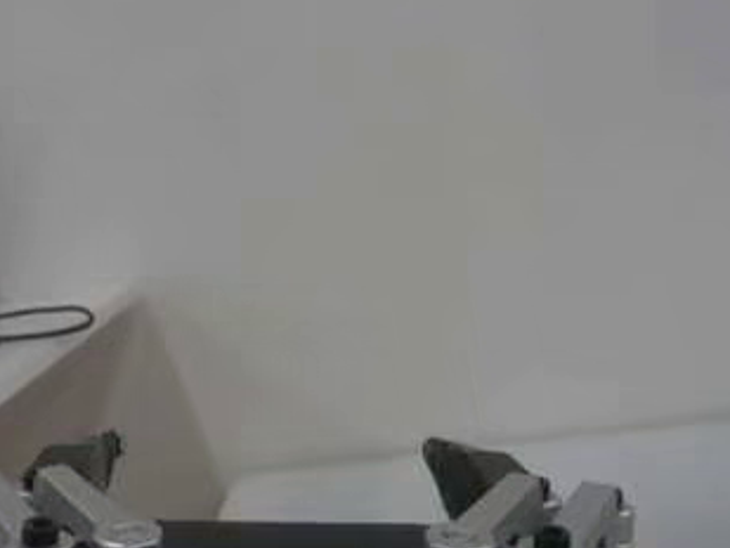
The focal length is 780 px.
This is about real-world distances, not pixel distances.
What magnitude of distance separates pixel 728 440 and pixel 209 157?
0.51 m

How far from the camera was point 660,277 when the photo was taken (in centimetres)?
71.8

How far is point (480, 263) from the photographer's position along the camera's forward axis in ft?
2.38

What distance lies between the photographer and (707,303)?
719 millimetres

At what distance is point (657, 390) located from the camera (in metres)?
0.73

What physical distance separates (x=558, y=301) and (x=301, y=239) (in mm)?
237

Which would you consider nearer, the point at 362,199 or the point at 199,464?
the point at 362,199

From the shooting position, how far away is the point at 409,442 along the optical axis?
2.489ft

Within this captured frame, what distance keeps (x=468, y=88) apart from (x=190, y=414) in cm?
41.1

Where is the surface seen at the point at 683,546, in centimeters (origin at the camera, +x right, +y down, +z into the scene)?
(21.0, 18.2, 55.9)

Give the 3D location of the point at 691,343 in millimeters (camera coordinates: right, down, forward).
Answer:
(279, 60, 726)

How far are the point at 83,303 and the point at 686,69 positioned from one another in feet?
1.83

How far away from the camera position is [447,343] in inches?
29.13

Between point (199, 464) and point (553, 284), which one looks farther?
point (199, 464)

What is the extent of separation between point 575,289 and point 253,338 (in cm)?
29.7

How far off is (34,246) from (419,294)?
38.6 cm

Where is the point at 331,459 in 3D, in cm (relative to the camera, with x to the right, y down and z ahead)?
(-3.5, 18.1, 76.8)

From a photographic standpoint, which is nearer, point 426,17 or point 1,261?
point 426,17

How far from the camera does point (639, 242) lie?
28.10 inches

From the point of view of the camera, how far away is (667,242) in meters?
0.71

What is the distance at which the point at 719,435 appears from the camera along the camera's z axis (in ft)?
2.29
